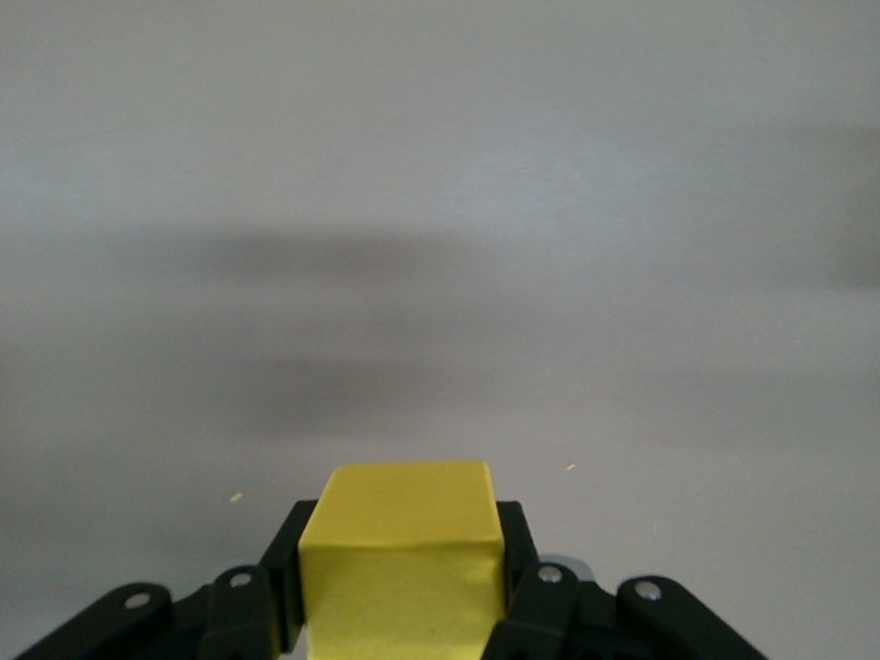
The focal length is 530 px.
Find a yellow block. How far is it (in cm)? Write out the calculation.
Location: (402, 543)
Opposite edges: (300, 560), (502, 560)
Size in pixels = 502 - 300 = 202 px
Physical size ~ 4.8 cm
Distance = focal length * physical size / size in pixels = 530 * 4.8 / 202 = 12.6 cm
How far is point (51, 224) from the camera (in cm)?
34.9
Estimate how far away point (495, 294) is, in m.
0.354
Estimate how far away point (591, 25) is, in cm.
32.0
